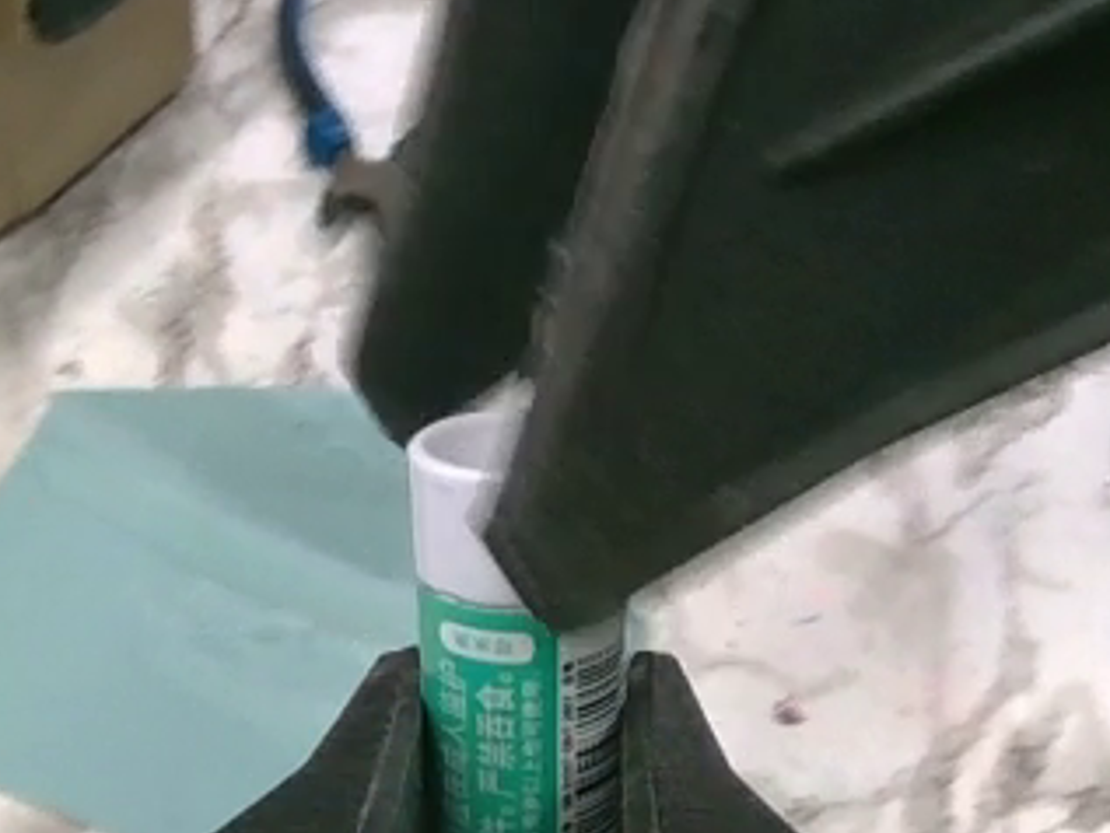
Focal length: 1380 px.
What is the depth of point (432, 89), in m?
0.14
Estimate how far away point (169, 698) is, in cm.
42.5
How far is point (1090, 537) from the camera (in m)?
0.51
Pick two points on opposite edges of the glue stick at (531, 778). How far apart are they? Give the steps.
Actual size ≈ 1.4 cm
Opposite edges: (432, 783), (617, 774)
Apparent size = sqrt((617 - 432)^2 + (783 - 774)^2) = 185 px
